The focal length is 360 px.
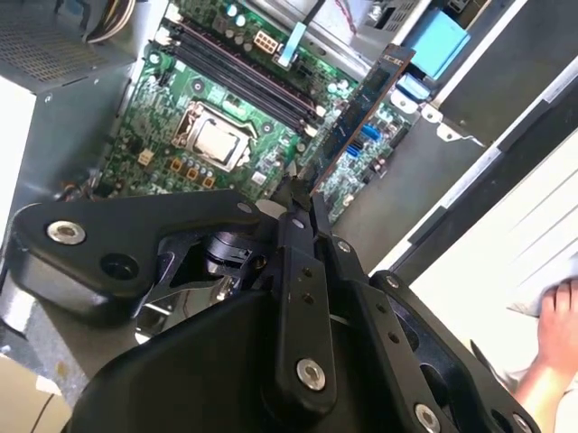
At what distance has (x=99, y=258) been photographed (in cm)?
6.7

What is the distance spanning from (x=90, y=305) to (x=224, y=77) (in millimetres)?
297

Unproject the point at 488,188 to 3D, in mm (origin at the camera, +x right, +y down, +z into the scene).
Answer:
(119, -17, 211)

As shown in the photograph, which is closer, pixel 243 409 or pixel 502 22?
pixel 243 409

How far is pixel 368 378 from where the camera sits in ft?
0.241

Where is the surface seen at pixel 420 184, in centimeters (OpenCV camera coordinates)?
(10.9, -2.6, 29.4)

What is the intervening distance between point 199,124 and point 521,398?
2.704 feet

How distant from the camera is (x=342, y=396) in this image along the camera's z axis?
0.224 feet

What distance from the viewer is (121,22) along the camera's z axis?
0.300 metres

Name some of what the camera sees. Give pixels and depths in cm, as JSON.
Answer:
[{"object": "ram", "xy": [361, 117], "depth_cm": 14.3}]

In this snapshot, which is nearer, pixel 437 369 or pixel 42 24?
pixel 437 369

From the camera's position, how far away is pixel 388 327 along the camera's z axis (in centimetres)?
8.3

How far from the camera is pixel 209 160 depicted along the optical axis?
36.5 cm

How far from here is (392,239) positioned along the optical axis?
29.2 centimetres

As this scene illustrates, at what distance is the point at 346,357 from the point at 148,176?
35.0cm

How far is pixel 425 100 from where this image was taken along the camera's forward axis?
0.199 metres

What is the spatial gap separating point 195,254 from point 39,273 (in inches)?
1.76

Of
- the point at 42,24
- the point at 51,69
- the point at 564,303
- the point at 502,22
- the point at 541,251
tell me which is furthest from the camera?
the point at 564,303
